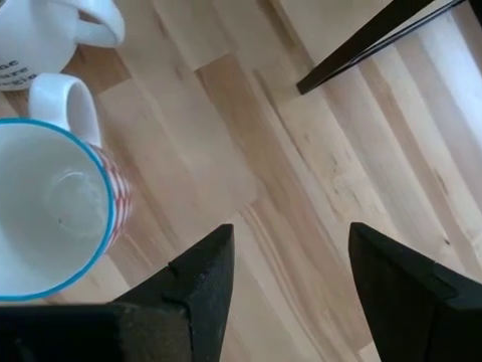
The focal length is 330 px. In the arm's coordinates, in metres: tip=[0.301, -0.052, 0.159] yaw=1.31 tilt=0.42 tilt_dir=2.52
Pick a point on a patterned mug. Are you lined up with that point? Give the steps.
Patterned mug: at (33, 189)
Where the gripper would land: (245, 209)
Offset right in the picture ~ -0.154 m
Offset up in the picture ~ 0.016 m
Picture right, in the arm's axes = (cos(yaw), sin(yaw)) = (cos(1.31), sin(1.31)) = (0.258, 0.966)
Picture up, in the arm's axes = (-sin(yaw), cos(yaw)) = (-0.966, 0.258)
Move = offset right * picture right + offset up * picture up = -0.154 * (0.258, 0.966) + 0.016 * (-0.966, 0.258) = (-0.055, -0.145) m
Goal = tip + move = (0.301, -0.052) + (-0.055, -0.145) = (0.246, -0.197) m
Distance to move = sqrt((-0.055)**2 + (-0.145)**2) = 0.155 m
Lined up (within 0.02 m)? 0.155 >= 0.02, so no
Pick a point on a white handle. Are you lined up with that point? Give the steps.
White handle: at (60, 99)
Where the gripper would land: (245, 209)
Offset right in the picture ~ -0.104 m
Offset up in the picture ~ 0.061 m
Picture right, in the arm's axes = (cos(yaw), sin(yaw)) = (cos(1.31), sin(1.31)) = (0.258, 0.966)
Picture up, in the arm's axes = (-sin(yaw), cos(yaw)) = (-0.966, 0.258)
Move = offset right * picture right + offset up * picture up = -0.104 * (0.258, 0.966) + 0.061 * (-0.966, 0.258) = (-0.086, -0.085) m
Goal = tip + move = (0.301, -0.052) + (-0.086, -0.085) = (0.215, -0.137) m
Distance to move = sqrt((-0.086)**2 + (-0.085)**2) = 0.121 m
Lined up (within 0.02 m)? 0.121 >= 0.02, so no
